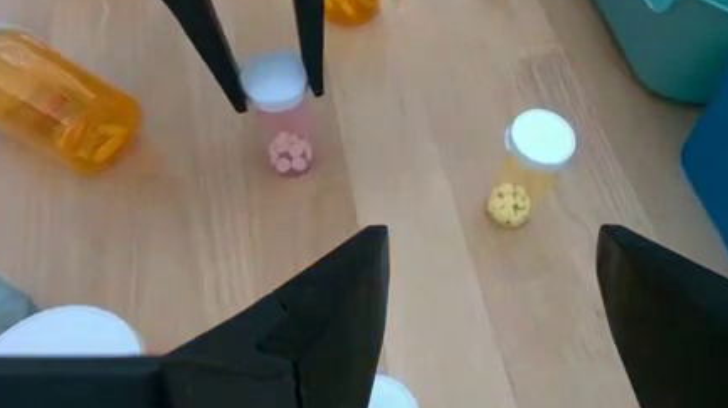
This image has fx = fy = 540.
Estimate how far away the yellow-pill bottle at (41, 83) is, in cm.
23.5
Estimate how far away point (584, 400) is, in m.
0.22
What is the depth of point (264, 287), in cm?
22.8
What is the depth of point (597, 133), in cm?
29.6
